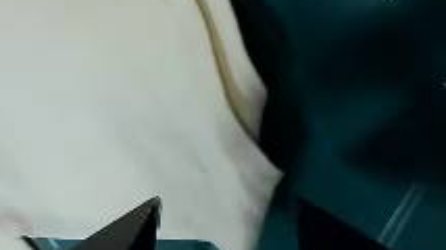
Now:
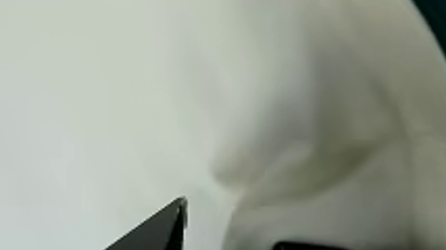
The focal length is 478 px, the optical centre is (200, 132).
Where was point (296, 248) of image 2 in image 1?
on the gripper
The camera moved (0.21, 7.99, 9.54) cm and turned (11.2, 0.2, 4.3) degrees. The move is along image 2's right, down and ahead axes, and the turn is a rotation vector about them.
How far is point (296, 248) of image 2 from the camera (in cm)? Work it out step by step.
In image 1: it moves with the camera, so can't triangulate
Depth ~ 14.6 cm
